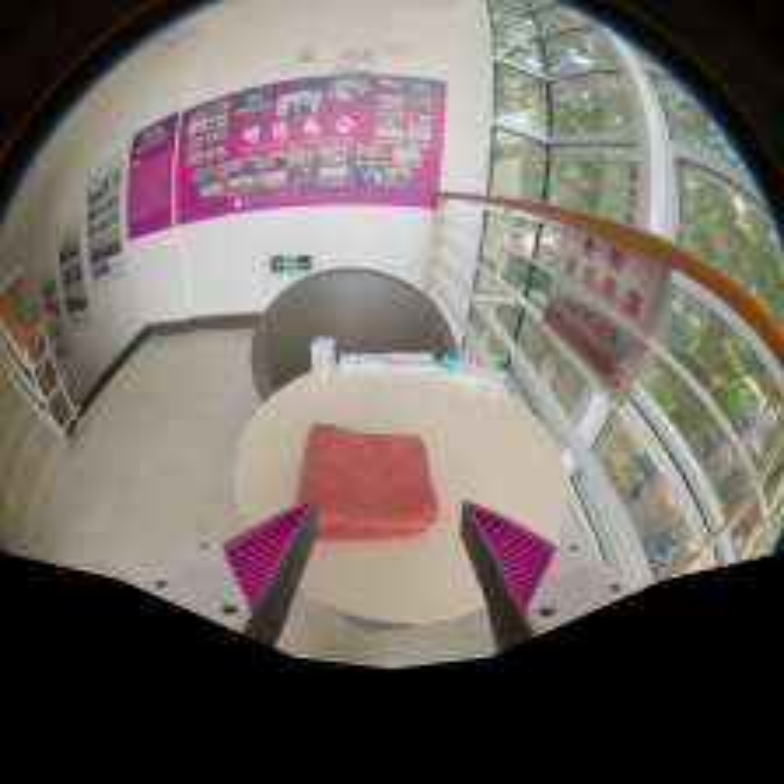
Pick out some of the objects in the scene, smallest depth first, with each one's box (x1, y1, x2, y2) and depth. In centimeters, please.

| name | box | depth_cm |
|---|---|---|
| red folded towel | [298, 424, 441, 542] | 40.6 |
| small white box | [312, 336, 336, 374] | 64.9 |
| white toothpaste box | [340, 354, 388, 371] | 69.6 |
| white toothpaste box | [438, 354, 504, 392] | 70.3 |
| white toothpaste box | [388, 354, 434, 371] | 70.7 |
| gray chair | [252, 270, 455, 399] | 128.0 |
| green exit sign | [270, 256, 312, 273] | 224.4 |

